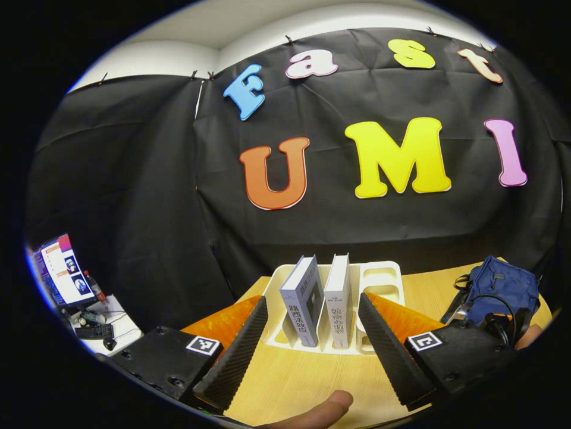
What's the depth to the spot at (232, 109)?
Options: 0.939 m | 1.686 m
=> 0.939 m
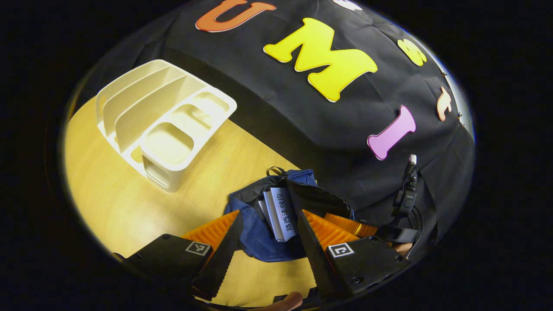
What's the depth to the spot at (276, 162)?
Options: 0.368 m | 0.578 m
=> 0.578 m
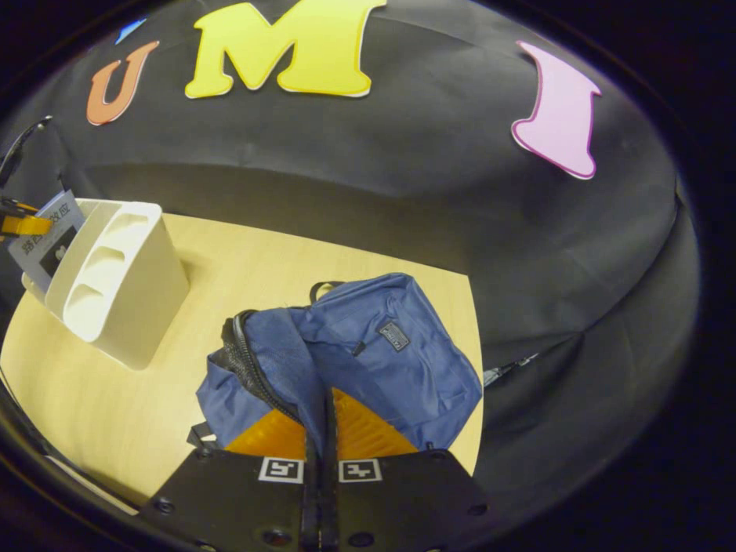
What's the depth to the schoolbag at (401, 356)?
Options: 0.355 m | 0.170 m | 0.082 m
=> 0.355 m
